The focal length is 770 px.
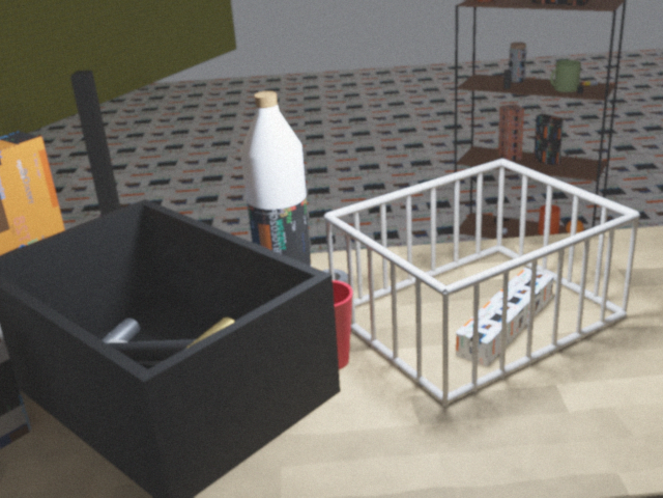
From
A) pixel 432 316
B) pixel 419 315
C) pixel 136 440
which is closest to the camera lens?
pixel 136 440

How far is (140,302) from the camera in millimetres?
1169

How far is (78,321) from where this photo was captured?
1.099 meters

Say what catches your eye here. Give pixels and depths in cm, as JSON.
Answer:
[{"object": "bottle", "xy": [275, 183], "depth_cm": 109.8}]

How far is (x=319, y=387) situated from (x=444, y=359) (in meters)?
0.158

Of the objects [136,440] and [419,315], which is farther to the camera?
[419,315]

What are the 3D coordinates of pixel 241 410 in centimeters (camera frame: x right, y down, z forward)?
(-9.8, 17.7, 84.9)

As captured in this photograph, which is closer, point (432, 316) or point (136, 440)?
point (136, 440)

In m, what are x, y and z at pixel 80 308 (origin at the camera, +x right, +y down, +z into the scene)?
(-0.353, 0.084, 1.096)

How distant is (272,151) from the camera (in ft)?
3.548

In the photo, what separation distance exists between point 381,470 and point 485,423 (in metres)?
0.143

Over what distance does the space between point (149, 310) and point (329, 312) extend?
383 mm

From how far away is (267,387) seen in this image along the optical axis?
2.857 feet

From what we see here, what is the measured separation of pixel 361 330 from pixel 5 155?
1.754ft

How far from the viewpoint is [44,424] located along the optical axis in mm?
960

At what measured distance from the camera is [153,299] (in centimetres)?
118.6

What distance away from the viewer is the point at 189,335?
1.112m

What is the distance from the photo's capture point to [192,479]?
82.2 cm
